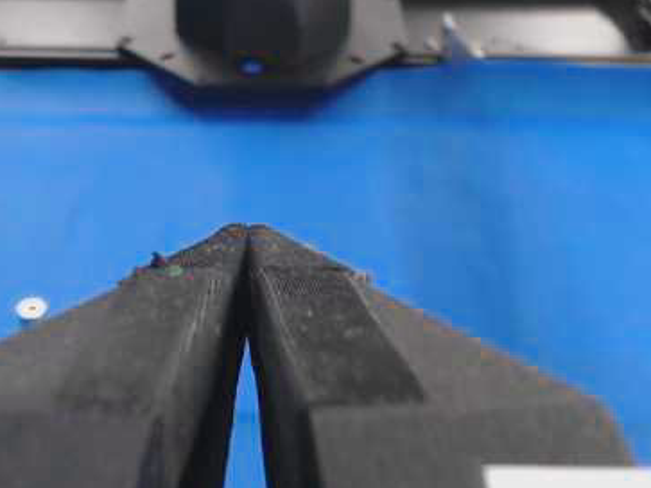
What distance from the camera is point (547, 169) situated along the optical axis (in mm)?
687

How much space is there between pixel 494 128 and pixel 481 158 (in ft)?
0.136

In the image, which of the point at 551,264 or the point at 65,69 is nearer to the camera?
the point at 551,264

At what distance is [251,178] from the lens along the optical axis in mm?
657

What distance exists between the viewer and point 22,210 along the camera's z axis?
2.010 feet

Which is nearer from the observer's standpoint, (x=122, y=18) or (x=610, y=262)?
(x=610, y=262)

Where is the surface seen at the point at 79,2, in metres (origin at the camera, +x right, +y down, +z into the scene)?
(-0.183, -0.181, 0.838)

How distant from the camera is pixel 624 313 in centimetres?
57.1

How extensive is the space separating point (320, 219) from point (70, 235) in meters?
0.135

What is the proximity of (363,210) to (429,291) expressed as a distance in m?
0.080

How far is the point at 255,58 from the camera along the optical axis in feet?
2.425

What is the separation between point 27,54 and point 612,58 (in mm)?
390

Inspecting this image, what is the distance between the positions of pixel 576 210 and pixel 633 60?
0.174m

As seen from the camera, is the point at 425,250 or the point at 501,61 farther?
the point at 501,61

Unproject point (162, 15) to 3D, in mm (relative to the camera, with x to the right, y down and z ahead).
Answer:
(-113, -159, 784)

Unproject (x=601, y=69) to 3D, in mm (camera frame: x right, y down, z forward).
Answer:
(180, -115, 761)

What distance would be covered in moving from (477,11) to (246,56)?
8.73 inches

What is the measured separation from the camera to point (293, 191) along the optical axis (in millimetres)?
648

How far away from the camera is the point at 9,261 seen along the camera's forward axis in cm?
57.2

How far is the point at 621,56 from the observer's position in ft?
2.556

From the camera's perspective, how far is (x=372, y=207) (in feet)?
2.093
